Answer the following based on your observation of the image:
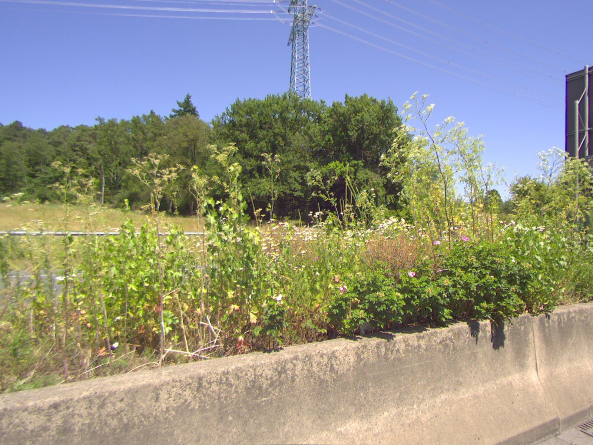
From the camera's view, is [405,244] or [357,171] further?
[357,171]

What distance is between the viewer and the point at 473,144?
3.08 metres

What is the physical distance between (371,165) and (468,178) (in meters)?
48.0

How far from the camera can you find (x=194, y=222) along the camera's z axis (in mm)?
2006

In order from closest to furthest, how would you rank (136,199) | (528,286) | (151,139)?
1. (528,286)
2. (151,139)
3. (136,199)

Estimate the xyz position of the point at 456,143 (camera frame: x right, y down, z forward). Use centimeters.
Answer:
(141, -67, 321)

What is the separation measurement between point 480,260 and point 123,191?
77.6 m

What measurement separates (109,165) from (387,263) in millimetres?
88505

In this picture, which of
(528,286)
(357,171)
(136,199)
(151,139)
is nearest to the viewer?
(528,286)

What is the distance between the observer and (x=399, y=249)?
2.71m

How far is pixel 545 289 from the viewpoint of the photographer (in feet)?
10.2

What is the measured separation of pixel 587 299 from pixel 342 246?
280cm

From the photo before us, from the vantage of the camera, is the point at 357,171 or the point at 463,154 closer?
the point at 463,154

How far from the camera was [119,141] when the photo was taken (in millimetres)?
78736

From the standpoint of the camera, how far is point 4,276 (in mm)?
2467

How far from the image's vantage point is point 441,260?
9.18 ft

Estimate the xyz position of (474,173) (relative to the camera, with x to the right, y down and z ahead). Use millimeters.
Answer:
(1516, -398, 3088)

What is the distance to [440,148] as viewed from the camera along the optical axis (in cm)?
362

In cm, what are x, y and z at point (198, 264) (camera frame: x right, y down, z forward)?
(-71, 29, 264)

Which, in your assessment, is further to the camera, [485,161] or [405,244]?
[485,161]

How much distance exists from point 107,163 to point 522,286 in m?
89.0

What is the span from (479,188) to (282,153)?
48.2 meters

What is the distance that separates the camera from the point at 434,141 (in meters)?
3.37
